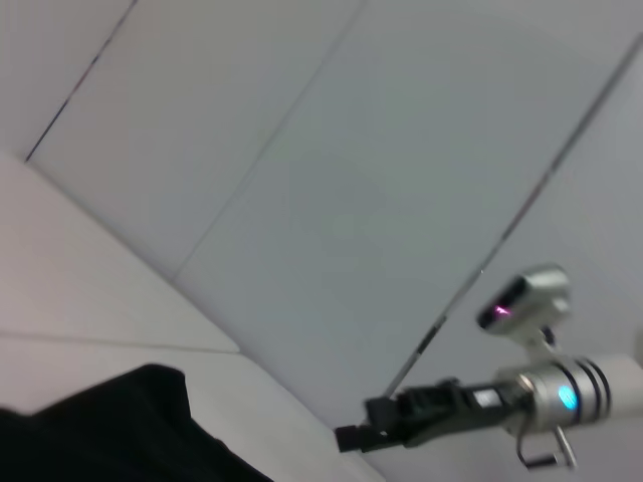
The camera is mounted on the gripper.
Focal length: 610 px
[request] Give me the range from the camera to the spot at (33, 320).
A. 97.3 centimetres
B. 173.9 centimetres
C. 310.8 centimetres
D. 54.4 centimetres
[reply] D
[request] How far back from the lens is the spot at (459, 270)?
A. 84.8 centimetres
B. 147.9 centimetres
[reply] A
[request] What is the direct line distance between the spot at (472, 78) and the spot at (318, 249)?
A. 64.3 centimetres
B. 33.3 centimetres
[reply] B
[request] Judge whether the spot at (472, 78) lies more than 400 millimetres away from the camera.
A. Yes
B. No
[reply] A
